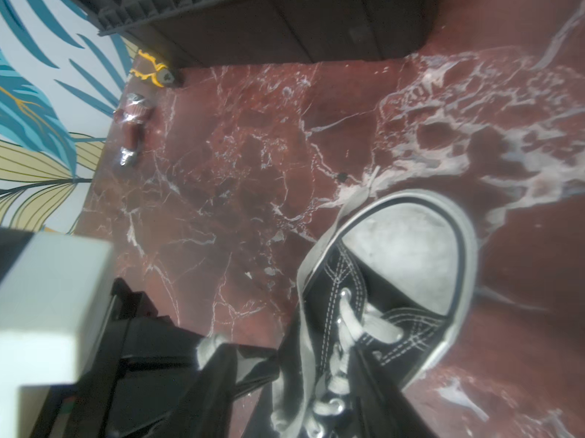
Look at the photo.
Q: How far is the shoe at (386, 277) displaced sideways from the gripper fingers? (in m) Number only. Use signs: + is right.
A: 0.055
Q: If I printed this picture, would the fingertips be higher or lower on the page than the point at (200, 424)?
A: higher
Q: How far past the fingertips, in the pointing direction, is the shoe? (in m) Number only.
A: 0.052
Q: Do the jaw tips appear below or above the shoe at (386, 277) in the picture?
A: below
